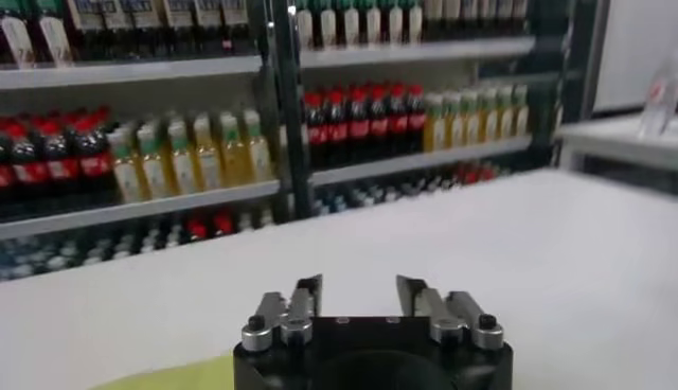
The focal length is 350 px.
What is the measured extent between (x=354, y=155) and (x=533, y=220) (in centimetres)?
69.0

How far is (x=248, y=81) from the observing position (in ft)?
4.099

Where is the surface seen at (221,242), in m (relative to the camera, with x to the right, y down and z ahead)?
(-0.182, 0.064, 0.540)

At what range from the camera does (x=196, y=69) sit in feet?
3.046

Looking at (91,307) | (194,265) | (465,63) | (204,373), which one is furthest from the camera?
(465,63)

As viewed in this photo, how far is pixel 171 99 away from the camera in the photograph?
120.2 cm

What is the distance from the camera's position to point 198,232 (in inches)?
41.93

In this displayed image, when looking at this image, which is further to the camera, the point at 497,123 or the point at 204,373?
the point at 497,123

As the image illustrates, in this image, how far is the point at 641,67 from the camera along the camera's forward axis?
2389mm

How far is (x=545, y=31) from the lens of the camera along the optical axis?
48.38 inches

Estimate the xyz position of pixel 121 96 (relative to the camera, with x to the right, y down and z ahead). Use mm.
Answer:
(-724, -343, 1150)

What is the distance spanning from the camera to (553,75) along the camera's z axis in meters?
1.230

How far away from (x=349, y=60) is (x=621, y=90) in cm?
235.9

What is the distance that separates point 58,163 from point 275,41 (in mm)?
638

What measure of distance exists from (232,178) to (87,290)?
0.634 metres

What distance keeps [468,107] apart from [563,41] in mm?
368

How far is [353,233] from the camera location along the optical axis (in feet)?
1.769

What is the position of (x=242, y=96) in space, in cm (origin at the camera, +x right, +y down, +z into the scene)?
(-35.5, -37.8, 127.5)

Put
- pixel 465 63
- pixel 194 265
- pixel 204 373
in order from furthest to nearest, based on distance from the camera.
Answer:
pixel 465 63
pixel 194 265
pixel 204 373

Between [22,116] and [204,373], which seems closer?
[204,373]

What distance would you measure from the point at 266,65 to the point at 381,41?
405mm

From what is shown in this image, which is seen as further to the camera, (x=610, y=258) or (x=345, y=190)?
(x=345, y=190)

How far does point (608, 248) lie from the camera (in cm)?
45.5
